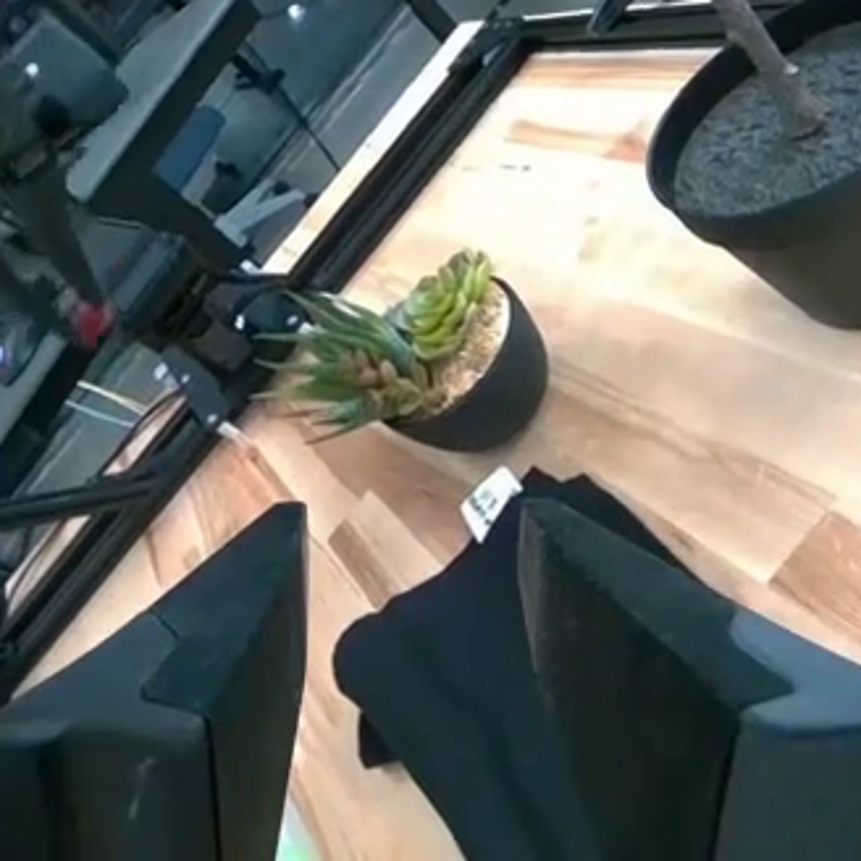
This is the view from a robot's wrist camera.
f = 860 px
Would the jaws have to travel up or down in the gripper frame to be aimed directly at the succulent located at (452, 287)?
Down
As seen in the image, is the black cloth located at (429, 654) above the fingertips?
No
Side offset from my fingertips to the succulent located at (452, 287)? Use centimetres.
Right: 4.7 cm
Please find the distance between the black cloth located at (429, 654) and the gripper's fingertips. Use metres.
About 0.310 m
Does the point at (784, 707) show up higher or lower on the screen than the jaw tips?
Lower
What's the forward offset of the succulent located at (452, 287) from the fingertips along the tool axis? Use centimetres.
About 35.2 cm
